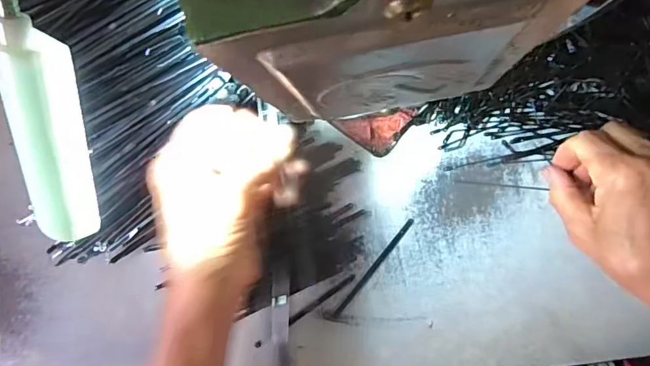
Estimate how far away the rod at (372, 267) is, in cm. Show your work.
Edge pixels: (413, 219), (334, 317)
Real size ≈ 10.1 cm
Size in the image = √((413 − 334)² + (317 − 219)²) = 126 px
Focal length ≈ 440 px
Depth = focal length × real size / size in the image = 440 × 10.1 / 126 = 35.3 cm
